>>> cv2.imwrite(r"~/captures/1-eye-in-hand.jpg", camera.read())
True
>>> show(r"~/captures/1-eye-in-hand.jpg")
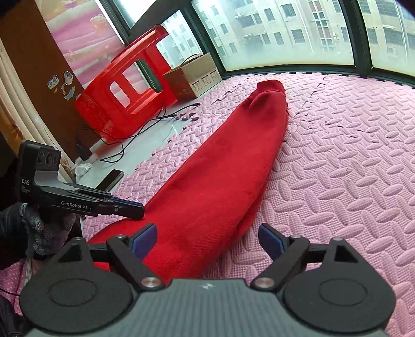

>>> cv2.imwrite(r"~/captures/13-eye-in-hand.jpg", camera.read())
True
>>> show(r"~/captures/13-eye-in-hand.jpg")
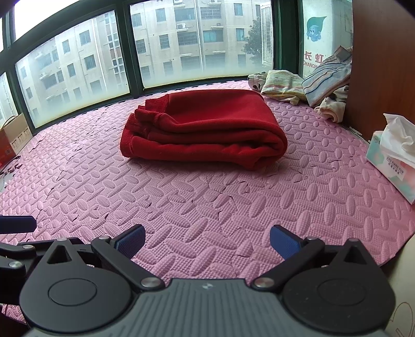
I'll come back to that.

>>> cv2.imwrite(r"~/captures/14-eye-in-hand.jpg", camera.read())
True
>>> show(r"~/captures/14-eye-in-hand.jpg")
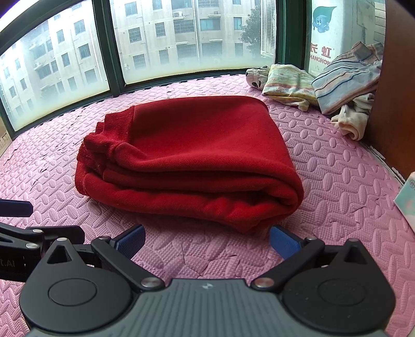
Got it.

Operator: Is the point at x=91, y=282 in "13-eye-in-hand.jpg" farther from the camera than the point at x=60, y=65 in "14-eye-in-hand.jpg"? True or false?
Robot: False.
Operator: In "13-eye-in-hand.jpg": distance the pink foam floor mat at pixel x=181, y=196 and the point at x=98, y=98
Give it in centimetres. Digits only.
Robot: 71.2
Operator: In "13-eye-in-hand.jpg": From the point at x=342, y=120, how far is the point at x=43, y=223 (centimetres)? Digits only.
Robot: 60.9
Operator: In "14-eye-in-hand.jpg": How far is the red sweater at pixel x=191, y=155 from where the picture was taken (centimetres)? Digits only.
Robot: 17.2
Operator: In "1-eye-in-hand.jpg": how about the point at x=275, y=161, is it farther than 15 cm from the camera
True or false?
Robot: True.
